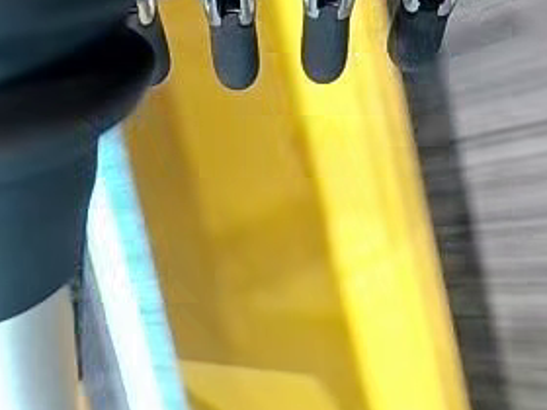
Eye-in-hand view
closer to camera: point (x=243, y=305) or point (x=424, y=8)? Point (x=424, y=8).
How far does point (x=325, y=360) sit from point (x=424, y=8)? 525 mm.
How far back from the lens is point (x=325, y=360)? 634 mm.
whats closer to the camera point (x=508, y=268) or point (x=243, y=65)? Point (x=243, y=65).
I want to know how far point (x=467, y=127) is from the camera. 652 mm.
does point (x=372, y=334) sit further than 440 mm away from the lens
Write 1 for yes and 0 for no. 1
